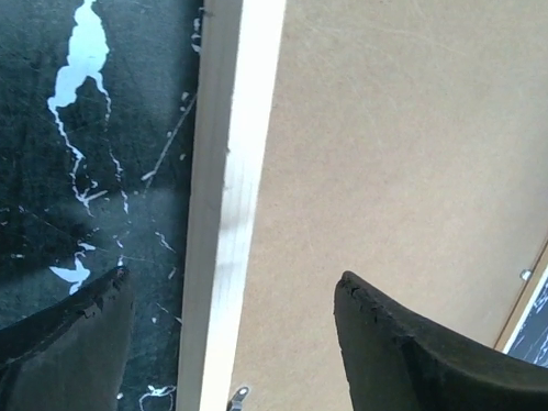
How far is the board near (460, 57) from the end of the gripper fingers?
Answer:
About 0.139 m.
